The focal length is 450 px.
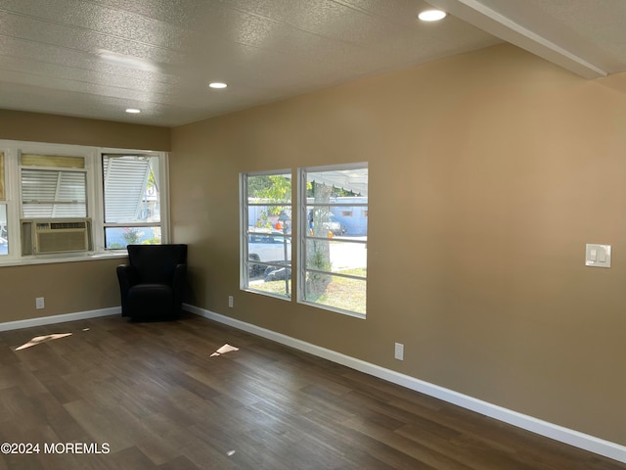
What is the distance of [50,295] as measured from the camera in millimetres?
5434

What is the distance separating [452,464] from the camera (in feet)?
8.13

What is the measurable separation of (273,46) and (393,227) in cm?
160

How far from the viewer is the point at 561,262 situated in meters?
2.69

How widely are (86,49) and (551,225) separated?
3.16 metres

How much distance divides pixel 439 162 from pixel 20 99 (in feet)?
13.3

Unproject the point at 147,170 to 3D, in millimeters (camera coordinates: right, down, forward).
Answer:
(-2310, -893, 6270)

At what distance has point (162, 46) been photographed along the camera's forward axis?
9.46 ft

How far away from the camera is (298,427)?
9.50 ft

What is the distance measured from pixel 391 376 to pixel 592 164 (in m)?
2.09

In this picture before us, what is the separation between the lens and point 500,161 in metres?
2.93

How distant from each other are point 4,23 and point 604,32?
9.93 feet

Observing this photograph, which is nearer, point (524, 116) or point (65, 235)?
point (524, 116)

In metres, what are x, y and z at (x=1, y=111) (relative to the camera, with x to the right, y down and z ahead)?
(-3.41, -1.35, 4.92)

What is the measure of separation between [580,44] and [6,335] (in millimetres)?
5778

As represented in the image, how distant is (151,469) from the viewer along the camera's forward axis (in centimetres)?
243

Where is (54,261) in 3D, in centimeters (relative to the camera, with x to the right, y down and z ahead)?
(-314, 33, 546)

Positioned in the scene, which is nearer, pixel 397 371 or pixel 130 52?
pixel 130 52

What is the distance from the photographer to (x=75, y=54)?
305cm

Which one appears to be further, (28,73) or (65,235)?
(65,235)

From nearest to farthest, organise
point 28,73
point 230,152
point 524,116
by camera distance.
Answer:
point 524,116
point 28,73
point 230,152

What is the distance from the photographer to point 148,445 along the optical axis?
2686mm

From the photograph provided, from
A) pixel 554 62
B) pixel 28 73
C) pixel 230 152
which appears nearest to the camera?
pixel 554 62
